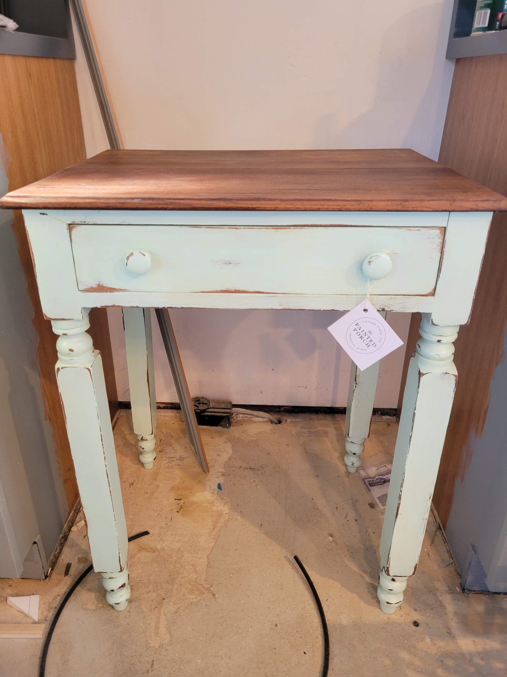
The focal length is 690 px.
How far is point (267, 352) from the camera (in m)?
1.41
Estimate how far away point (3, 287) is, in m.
0.95
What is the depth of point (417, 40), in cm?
116.6
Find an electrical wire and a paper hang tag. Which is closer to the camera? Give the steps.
Electrical wire: pixel (255, 414), depth ≈ 146.6 cm
Paper hang tag: pixel (365, 335), depth ≈ 85.6 cm
Comparison: 85.6 < 146.6
Closer to the camera: paper hang tag
